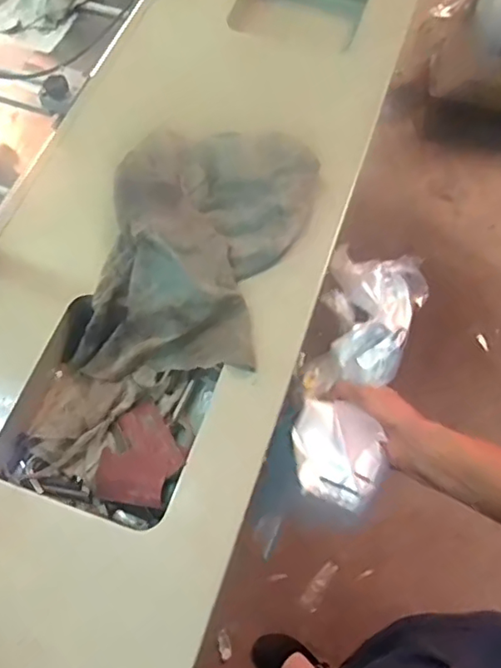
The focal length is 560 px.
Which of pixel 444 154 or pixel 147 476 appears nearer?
pixel 147 476

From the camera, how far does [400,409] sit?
54.1 cm

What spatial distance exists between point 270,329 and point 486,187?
1.56 meters

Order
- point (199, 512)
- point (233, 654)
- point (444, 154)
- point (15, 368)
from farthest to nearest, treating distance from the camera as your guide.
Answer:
1. point (444, 154)
2. point (233, 654)
3. point (15, 368)
4. point (199, 512)

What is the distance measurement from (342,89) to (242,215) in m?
0.31

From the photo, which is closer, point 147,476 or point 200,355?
point 147,476

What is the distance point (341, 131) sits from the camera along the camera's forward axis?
76.6 centimetres

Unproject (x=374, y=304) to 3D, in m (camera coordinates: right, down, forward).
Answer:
(0.128, -0.029, 0.599)

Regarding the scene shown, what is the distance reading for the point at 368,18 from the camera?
2.474ft

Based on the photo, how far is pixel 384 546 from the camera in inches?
52.68

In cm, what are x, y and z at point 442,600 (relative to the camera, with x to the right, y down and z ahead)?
(44.4, 61.9, 128.8)

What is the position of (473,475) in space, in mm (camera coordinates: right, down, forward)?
(190, 121, 482)

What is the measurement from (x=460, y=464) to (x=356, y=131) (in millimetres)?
460

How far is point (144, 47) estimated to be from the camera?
0.73 meters

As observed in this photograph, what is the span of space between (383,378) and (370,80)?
39.7 cm

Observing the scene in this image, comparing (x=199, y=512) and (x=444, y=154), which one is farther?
(x=444, y=154)

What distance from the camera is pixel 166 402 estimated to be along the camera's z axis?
0.52 meters

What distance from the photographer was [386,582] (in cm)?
132.9

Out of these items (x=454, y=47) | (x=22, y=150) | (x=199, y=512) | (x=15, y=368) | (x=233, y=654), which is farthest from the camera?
(x=454, y=47)

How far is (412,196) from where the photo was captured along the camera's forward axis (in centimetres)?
176.6

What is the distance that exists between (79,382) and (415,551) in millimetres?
1060

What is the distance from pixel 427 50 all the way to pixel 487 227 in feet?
2.16

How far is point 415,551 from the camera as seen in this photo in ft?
4.31
